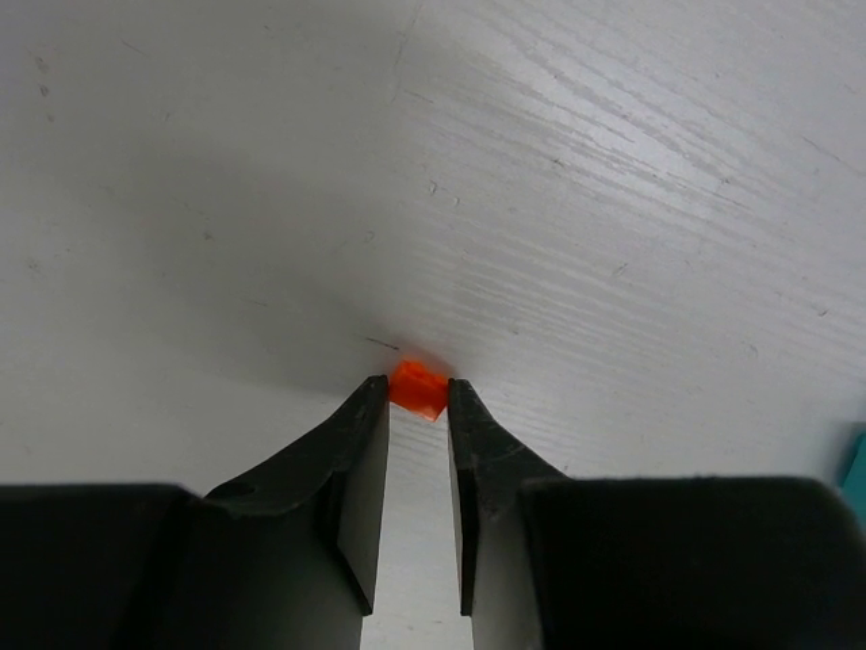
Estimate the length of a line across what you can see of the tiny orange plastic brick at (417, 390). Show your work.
True size ≈ 1.2 cm
Edges: (408, 410), (428, 370)
Size in pixels = sqrt((428 - 408)^2 + (410 - 370)^2) = 45 px
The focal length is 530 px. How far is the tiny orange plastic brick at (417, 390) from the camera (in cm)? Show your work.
Depth = focal length * true size / size in pixels = 530 * 1.2 / 45 = 14.1 cm
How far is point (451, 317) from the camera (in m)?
0.14
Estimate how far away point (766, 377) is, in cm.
16.0
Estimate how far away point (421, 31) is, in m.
0.12
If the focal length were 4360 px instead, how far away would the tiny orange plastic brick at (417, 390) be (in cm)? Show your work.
Depth = focal length * true size / size in pixels = 4360 * 1.2 / 45 = 116.3 cm
